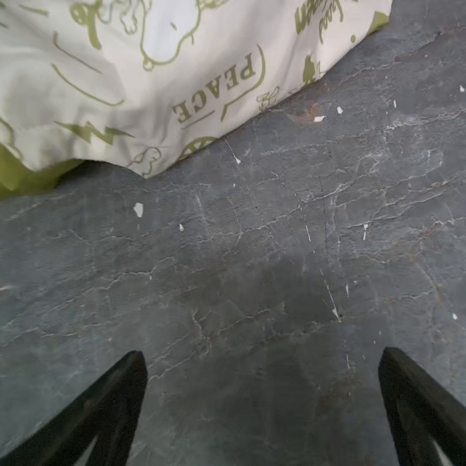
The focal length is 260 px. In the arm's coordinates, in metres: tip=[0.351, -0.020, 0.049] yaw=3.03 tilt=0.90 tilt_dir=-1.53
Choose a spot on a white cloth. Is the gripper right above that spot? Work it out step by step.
White cloth: at (122, 83)
Going straight down, the gripper lands at: (275, 365)
Error right in the image ≈ -0.048 m
Error up in the image ≈ 0.098 m
Image right, in the arm's axes = (cos(yaw), sin(yaw)) = (cos(3.03), sin(3.03)) = (-0.994, 0.111)
Image up, in the arm's axes = (-sin(yaw), cos(yaw)) = (-0.111, -0.994)
Move = error right · image right + error up · image up = -0.048 · (-0.994, 0.111) + 0.098 · (-0.111, -0.994) = (0.037, -0.103) m
New position = tip + move = (0.351, -0.020) + (0.037, -0.103) = (0.388, -0.123) m
Length of the move = √(0.037² + (-0.103)²) = 0.109 m
Lined up (within 0.02 m)? 0.109 ≥ 0.02, so no
